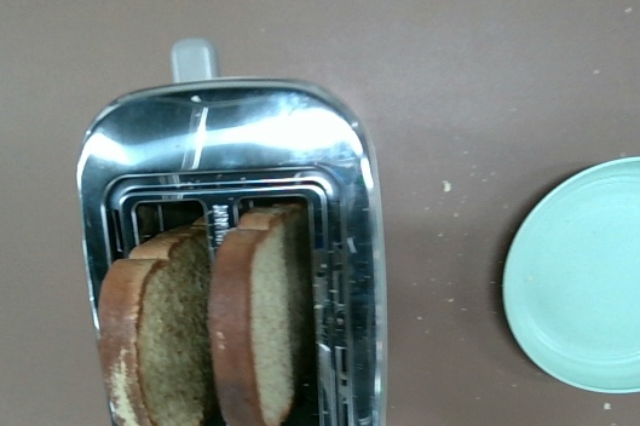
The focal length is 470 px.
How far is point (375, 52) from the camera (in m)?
0.377
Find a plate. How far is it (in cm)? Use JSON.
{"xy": [603, 271], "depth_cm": 39.7}
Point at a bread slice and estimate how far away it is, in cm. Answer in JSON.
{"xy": [261, 317], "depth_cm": 20.8}
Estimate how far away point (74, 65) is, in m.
0.395
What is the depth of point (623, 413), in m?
0.429
